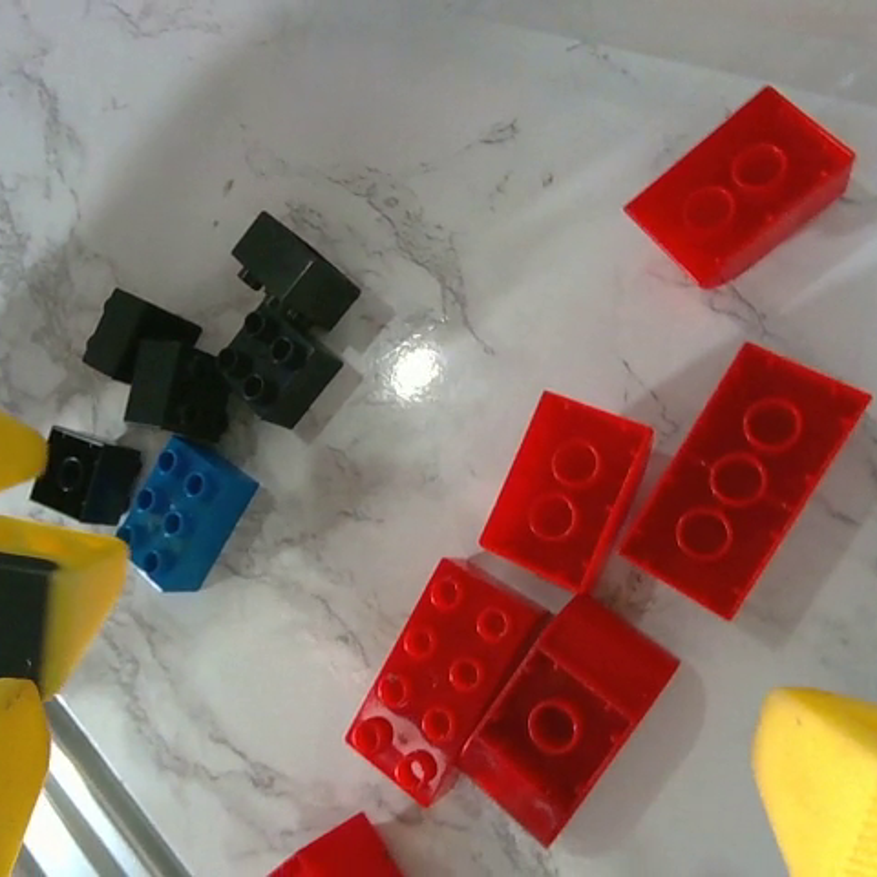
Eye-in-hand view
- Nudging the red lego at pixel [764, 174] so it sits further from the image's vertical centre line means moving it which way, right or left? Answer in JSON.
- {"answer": "right"}
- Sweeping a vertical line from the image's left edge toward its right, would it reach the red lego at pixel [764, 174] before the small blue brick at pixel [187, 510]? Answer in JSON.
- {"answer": "no"}
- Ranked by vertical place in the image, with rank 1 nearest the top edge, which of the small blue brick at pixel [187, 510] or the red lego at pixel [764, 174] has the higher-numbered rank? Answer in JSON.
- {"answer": "the small blue brick"}
